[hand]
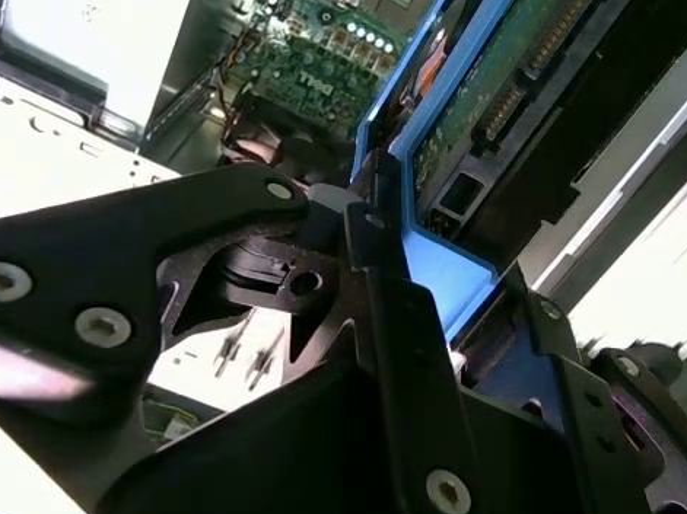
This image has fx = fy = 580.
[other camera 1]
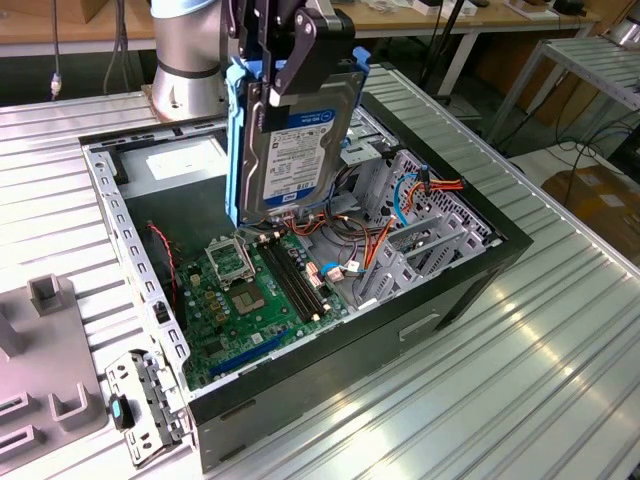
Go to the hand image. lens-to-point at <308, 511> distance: 6.5 cm
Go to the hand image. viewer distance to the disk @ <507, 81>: 12.1 cm
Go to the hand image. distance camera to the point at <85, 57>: 29.1 cm
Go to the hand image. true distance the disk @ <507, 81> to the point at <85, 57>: 24.3 cm
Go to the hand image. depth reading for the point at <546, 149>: 12.1 cm
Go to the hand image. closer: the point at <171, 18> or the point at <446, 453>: the point at <446, 453>
